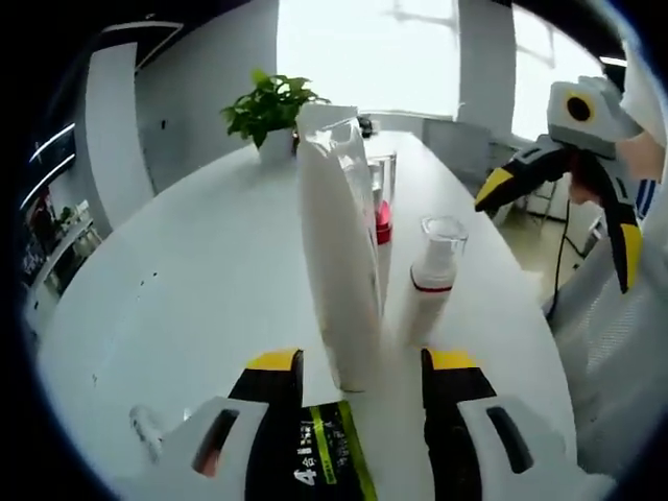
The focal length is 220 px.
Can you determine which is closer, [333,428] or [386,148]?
[333,428]

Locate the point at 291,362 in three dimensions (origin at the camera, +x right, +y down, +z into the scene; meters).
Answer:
(-0.031, 0.050, 0.093)

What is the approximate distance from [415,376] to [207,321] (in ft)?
0.755

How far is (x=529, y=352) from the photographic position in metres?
0.167

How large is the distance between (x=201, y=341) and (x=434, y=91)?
226.1 cm

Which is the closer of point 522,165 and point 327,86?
point 522,165

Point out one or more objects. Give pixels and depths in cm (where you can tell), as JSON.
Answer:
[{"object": "potted plant", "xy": [269, 110], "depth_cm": 54.4}, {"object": "upright white tube", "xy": [338, 271]}, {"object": "white table", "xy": [209, 271], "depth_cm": 27.1}]

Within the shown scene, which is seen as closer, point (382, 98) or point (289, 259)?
point (289, 259)

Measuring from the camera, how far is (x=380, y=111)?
1.684 metres

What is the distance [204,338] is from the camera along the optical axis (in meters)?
0.188

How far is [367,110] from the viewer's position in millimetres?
1684

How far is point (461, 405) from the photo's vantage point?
0.059 m

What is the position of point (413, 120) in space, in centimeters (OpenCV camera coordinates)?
(52.8, -125.4, 170.6)

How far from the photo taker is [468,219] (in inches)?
14.95

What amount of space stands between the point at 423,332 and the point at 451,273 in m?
0.064

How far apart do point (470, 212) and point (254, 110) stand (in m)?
0.717

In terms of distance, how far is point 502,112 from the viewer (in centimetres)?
143.9

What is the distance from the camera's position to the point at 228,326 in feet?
0.670
